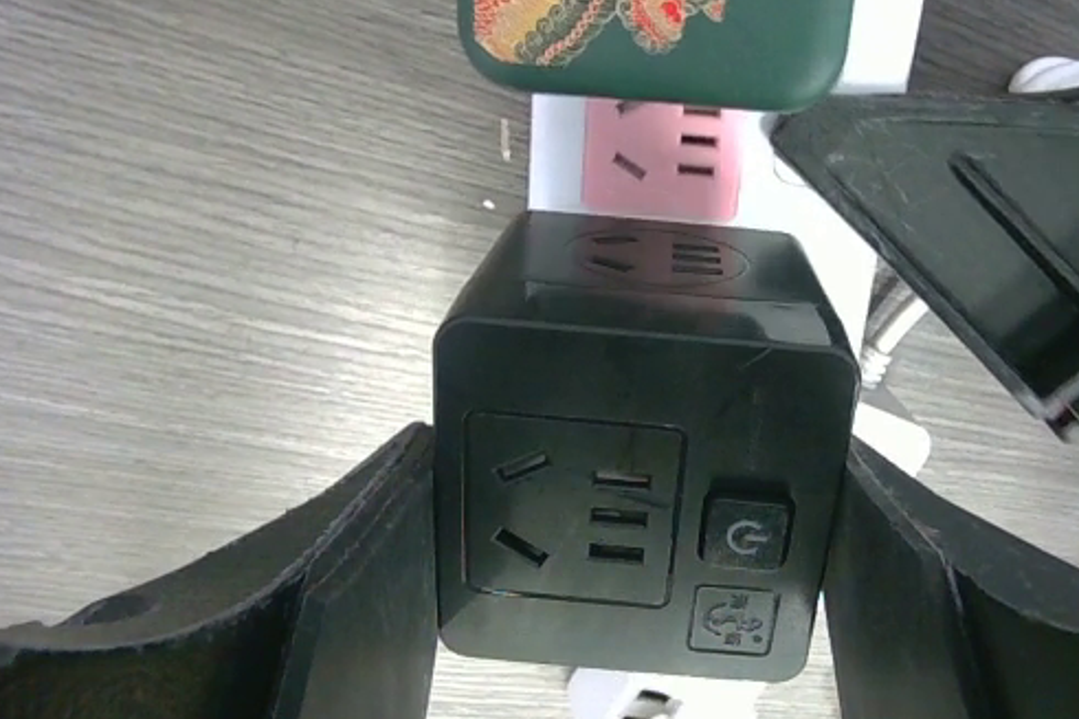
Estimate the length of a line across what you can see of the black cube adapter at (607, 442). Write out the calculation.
Physical size ≈ 5.6 cm
Endpoints: (435, 428), (842, 463)
Apparent size = sqrt((842 - 435)^2 + (463 - 428)^2) = 409 px
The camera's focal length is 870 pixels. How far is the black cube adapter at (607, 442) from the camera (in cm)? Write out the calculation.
Depth = focal length * physical size / apparent size = 870 * 5.6 / 409 = 11.9 cm
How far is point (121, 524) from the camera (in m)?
0.244
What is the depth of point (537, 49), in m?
0.112
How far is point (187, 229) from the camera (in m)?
0.213
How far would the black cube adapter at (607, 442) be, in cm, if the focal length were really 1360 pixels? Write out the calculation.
Depth = focal length * physical size / apparent size = 1360 * 5.6 / 409 = 18.6 cm
